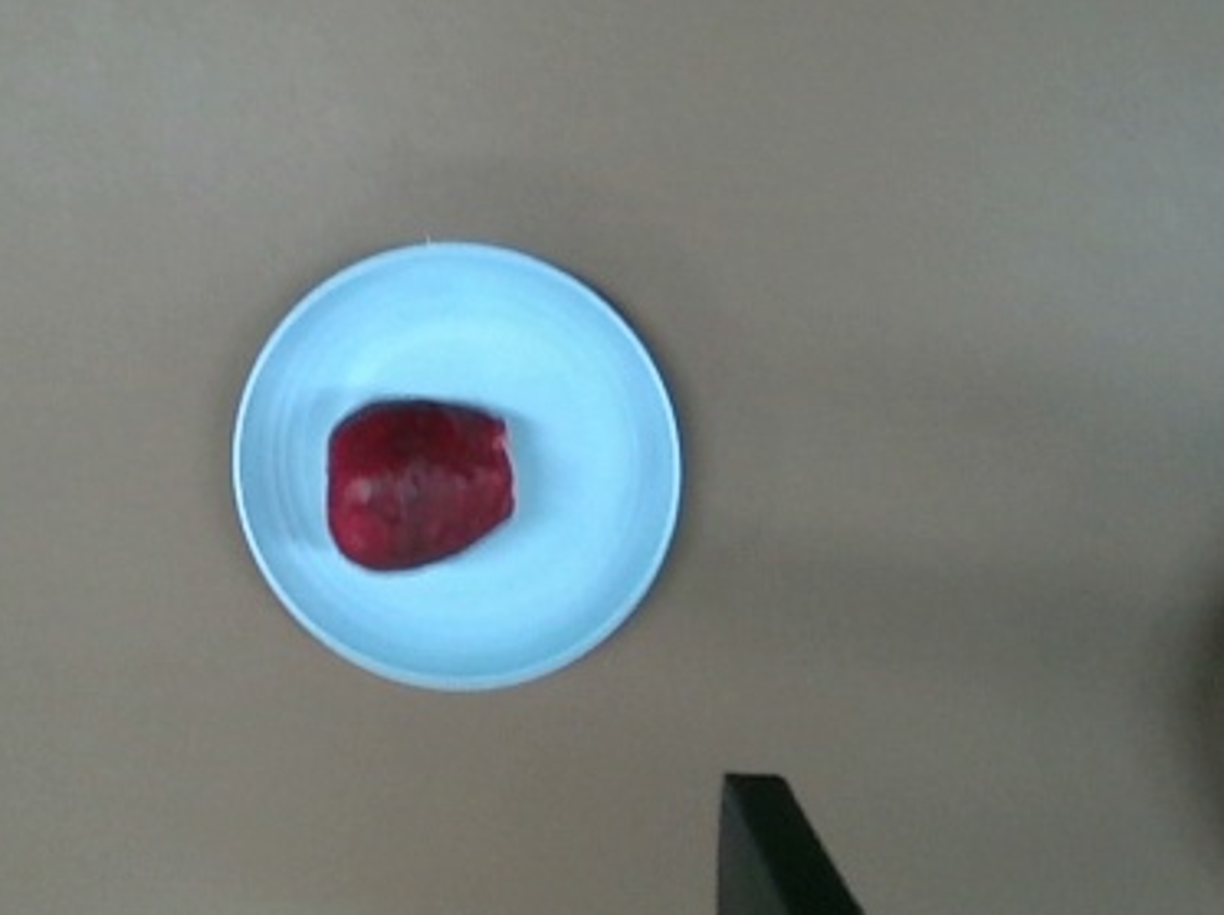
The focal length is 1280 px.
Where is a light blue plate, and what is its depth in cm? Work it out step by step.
Pixel: (490, 329)
Endpoints: (234, 465), (677, 465)
Size in the image = 677 - 234 = 443 px
Actual size ≈ 19.8 cm
Depth = focal length · actual size / size in the image = 1280 · 19.8 / 443 = 57.2 cm
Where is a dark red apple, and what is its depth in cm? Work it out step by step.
Pixel: (418, 467)
Endpoints: (329, 485), (513, 485)
Size in the image = 513 - 329 = 184 px
Actual size ≈ 7.6 cm
Depth = focal length · actual size / size in the image = 1280 · 7.6 / 184 = 52.9 cm
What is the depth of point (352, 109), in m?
0.576
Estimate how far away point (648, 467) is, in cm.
56.3
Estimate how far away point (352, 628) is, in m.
0.583
